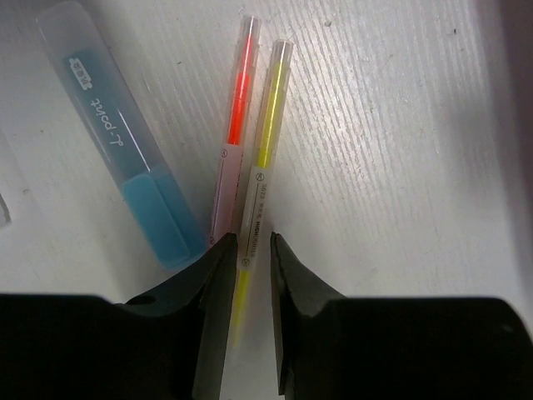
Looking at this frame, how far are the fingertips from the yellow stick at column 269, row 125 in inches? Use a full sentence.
The distance from the fingertips to the yellow stick at column 269, row 125 is 2.1 inches.
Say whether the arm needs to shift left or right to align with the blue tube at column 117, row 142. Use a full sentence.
Measured against the claw, the blue tube at column 117, row 142 lies left.
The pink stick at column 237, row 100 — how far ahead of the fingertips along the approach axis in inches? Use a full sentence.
Measured along the approach axis, the fingertips are short of the pink stick at column 237, row 100 by 1.6 inches.
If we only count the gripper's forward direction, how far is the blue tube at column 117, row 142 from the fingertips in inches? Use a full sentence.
The approach depth from the fingertips to the blue tube at column 117, row 142 is about 0.9 inches.
